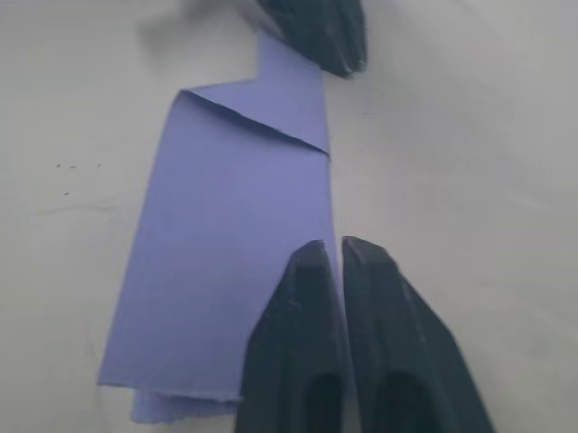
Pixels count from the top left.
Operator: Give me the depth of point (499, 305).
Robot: 10.4 cm.
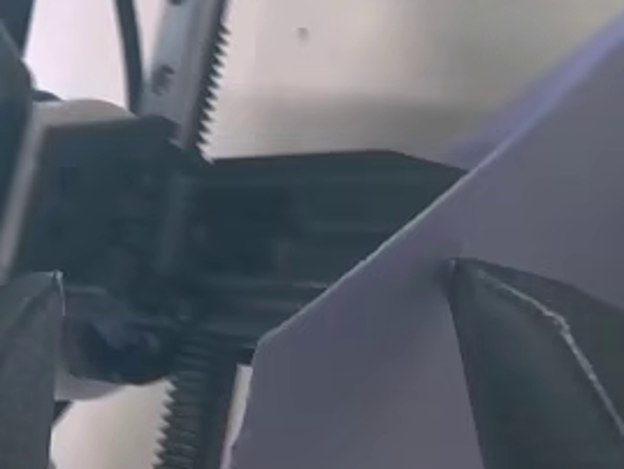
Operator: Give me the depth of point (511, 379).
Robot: 8.6 cm.
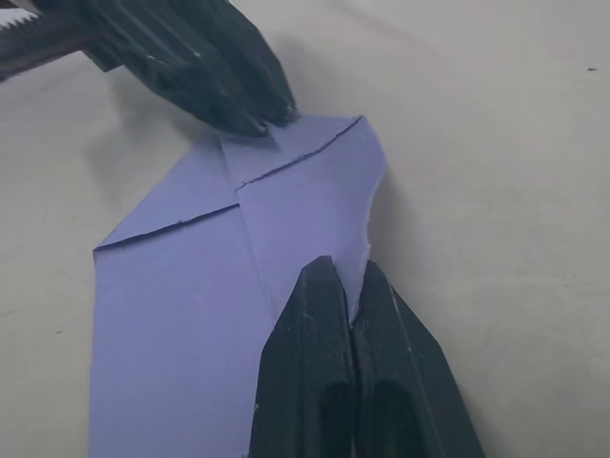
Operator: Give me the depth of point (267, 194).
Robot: 11.9 cm.
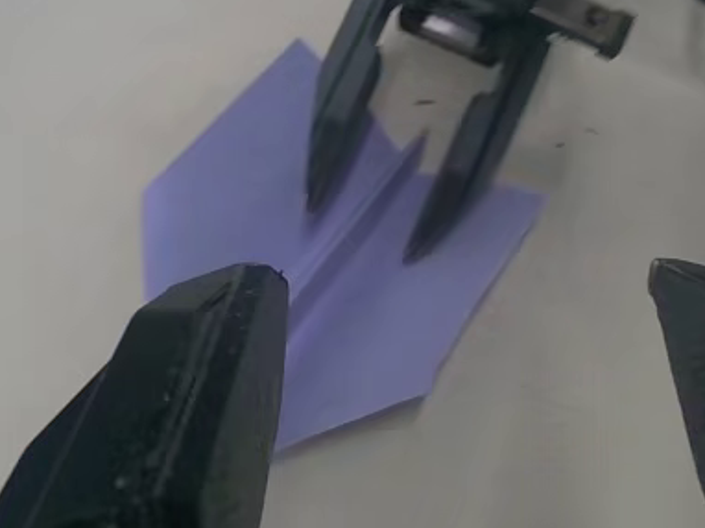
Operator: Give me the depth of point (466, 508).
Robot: 18.4 cm.
